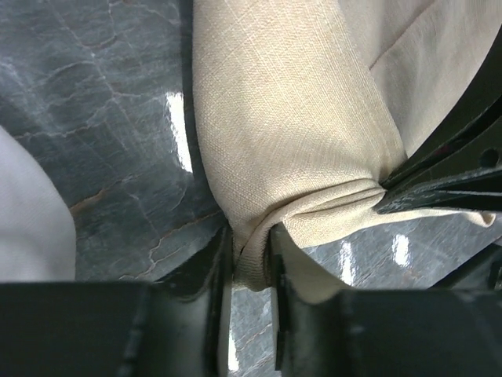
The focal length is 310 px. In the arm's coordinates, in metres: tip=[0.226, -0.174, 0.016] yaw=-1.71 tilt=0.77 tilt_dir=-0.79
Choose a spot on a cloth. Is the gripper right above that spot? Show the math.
Cloth: at (300, 141)
Spot straight below the gripper: (252, 228)
Gap right in the picture ≈ 0.030 m
Gap up in the picture ≈ 0.040 m
Picture right, in the arm's axes = (cos(yaw), sin(yaw)) = (cos(-1.71), sin(-1.71)) = (-0.139, -0.990)
Picture up, in the arm's axes = (-sin(yaw), cos(yaw)) = (0.990, -0.139)
Move = gap right × picture right + gap up × picture up = 0.030 × (-0.139, -0.990) + 0.040 × (0.990, -0.139) = (0.035, -0.035) m
Target = tip + move = (0.226, -0.174) + (0.035, -0.035) = (0.261, -0.209) m
Length of the move = √(0.035² + (-0.035)²) = 0.049 m
Lined up (within 0.02 m)? 0.049 ≥ 0.02, so no
